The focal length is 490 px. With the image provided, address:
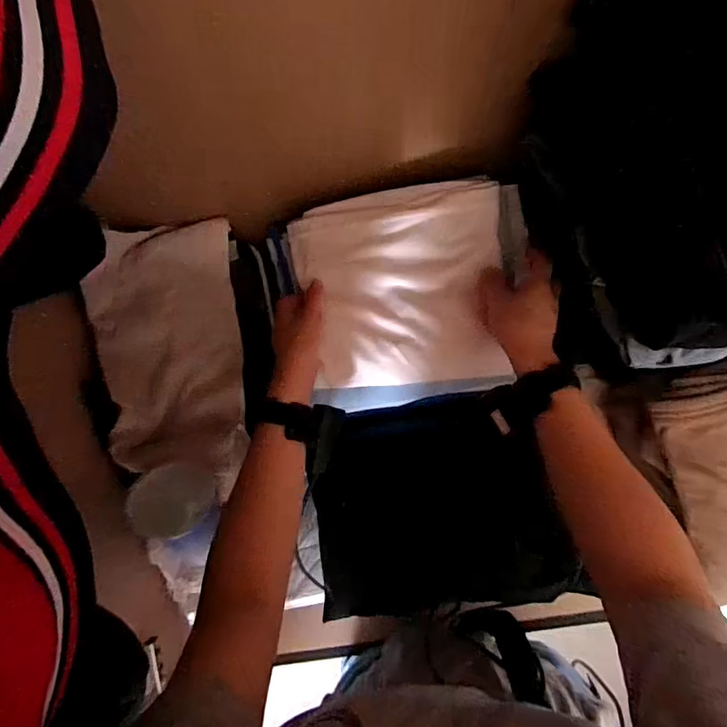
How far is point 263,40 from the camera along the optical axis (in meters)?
0.485

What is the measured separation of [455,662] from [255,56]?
0.638 metres

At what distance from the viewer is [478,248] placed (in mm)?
513

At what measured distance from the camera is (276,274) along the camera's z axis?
2.064ft

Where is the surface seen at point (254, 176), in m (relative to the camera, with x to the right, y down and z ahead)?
(-0.126, -0.216, 0.560)

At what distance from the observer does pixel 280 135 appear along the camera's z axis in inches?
21.36

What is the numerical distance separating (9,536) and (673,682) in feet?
1.127

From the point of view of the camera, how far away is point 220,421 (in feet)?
1.867

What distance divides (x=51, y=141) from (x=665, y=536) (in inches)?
17.07

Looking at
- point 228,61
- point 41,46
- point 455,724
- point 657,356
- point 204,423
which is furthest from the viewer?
point 204,423

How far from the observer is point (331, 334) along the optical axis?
1.746 ft

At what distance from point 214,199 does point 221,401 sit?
0.236 metres

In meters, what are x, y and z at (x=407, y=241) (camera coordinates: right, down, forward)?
(0.046, -0.129, 0.518)

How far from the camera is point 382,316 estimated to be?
533mm

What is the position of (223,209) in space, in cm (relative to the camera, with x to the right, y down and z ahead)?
(-16.5, -18.1, 56.9)

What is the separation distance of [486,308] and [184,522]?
1.315 feet

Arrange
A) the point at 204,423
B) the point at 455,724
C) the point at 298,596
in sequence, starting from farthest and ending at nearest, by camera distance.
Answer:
the point at 298,596
the point at 204,423
the point at 455,724

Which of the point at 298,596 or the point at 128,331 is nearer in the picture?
the point at 128,331

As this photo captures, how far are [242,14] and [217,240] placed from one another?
22.7cm

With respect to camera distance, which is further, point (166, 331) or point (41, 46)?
point (166, 331)

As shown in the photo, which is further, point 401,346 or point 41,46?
point 401,346

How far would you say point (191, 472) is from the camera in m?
0.543

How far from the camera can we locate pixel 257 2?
466 millimetres
